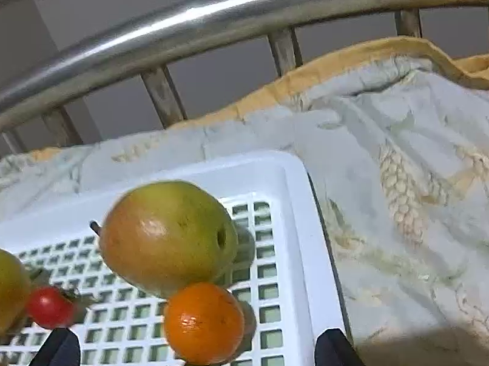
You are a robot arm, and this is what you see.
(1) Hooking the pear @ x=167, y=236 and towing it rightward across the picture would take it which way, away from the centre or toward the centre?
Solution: toward the centre
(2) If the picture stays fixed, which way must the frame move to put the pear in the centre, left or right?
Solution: left
